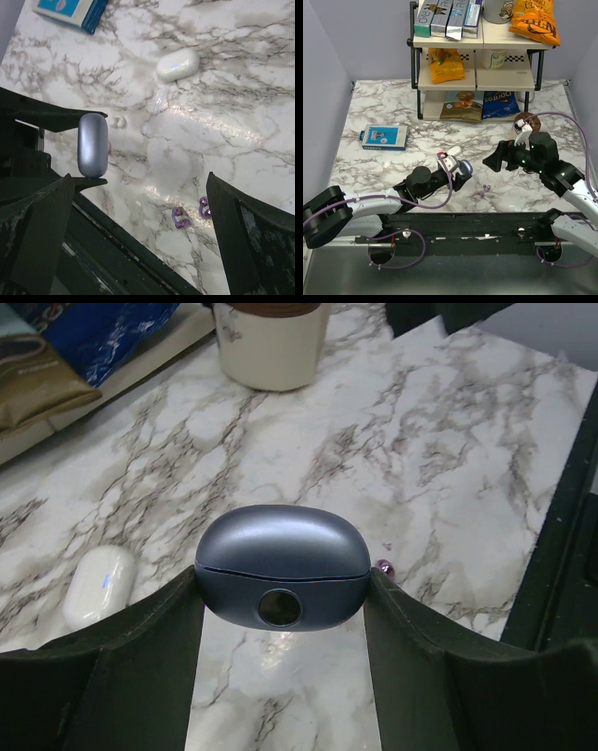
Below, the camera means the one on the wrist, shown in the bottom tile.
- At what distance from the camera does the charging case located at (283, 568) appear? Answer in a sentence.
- From the lens, the charging case located at (283, 568) is about 0.121 m away.
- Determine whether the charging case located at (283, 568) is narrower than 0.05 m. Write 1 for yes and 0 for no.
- 0
